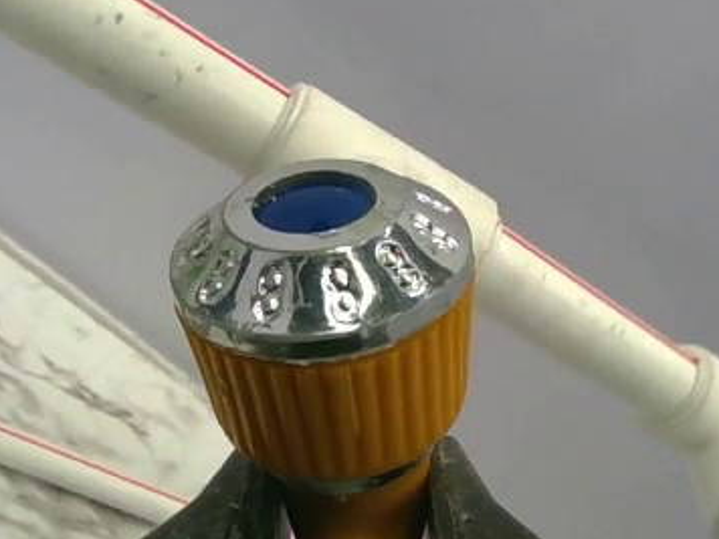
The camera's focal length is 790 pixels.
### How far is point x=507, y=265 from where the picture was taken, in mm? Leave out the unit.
214

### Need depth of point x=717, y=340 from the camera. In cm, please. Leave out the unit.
56.7

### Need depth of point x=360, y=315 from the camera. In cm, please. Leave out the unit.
8.9

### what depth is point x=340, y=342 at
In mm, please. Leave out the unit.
88

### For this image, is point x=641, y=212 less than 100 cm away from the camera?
Yes.

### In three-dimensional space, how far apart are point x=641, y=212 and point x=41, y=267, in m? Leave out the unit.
0.490

